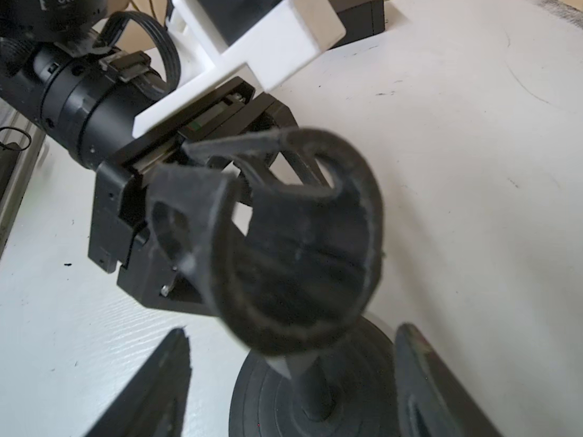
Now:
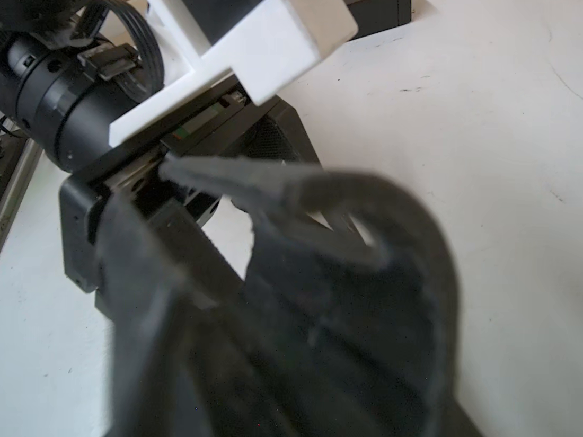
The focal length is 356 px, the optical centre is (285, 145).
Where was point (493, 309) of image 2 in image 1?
[460, 283]
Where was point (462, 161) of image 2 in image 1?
[432, 156]
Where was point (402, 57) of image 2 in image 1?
[377, 64]
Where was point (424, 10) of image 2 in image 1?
[396, 20]
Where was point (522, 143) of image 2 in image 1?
[484, 138]
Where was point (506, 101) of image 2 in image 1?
[471, 101]
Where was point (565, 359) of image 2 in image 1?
[521, 321]
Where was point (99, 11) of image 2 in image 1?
moved
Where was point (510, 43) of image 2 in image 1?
[474, 49]
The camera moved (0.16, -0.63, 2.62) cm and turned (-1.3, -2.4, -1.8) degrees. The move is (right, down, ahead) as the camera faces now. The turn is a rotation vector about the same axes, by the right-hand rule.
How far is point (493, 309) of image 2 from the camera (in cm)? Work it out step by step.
In image 1: (460, 283)
Lens distortion: small, but non-square pixels can throw off triangulation
Estimated depth ≈ 21.8 cm
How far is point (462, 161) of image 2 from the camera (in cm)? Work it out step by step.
In image 1: (432, 156)
Lens distortion: small
Without the rotation = (432, 156) rotated by (1.3, 2.4, 1.8) degrees = (449, 153)
Disparity in x = 449 − 462 = -13 px
Pixels from centre = 449 − 285 = 164 px
Depth = (focal length × move right − pixels from centre × move ahead) ÷ disparity = (356 × 0.16 − 164 × 2.62) ÷ (-13) = (56.96 − 429.68) ÷ (-13) = -372.72 ÷ (-13) = 28.7 cm
